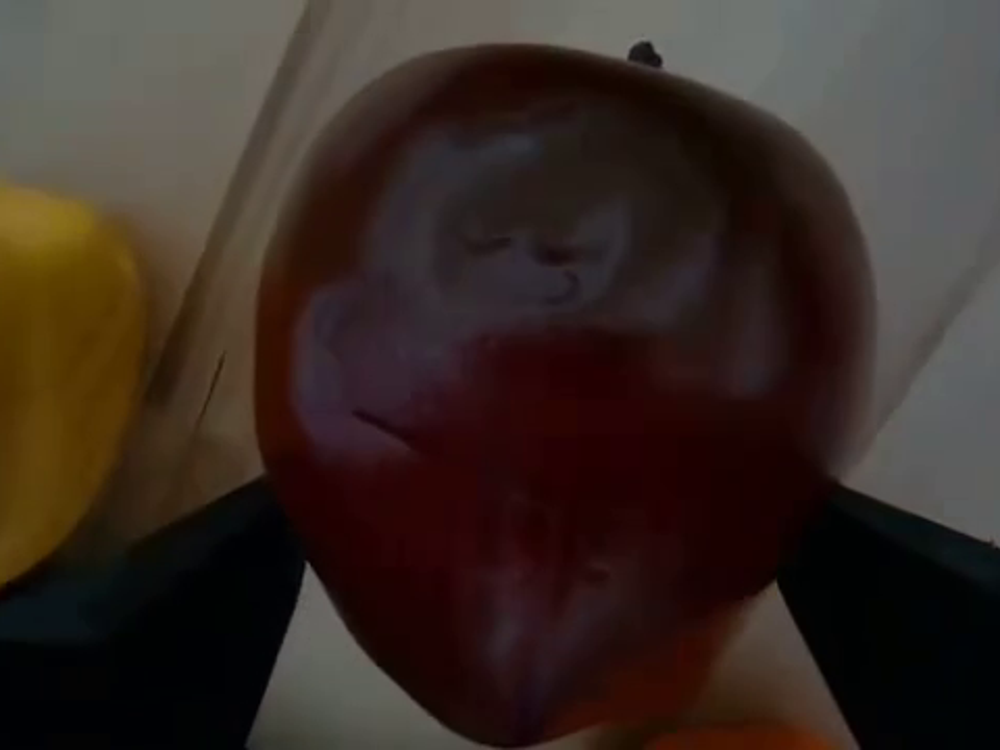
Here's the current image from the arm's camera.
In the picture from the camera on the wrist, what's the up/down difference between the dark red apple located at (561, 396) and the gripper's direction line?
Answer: up: 1.2 in
